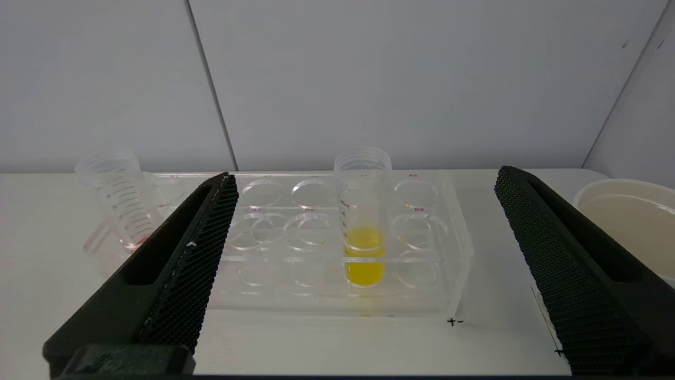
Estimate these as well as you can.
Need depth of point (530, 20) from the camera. Its depth is about 28.9 centimeters.
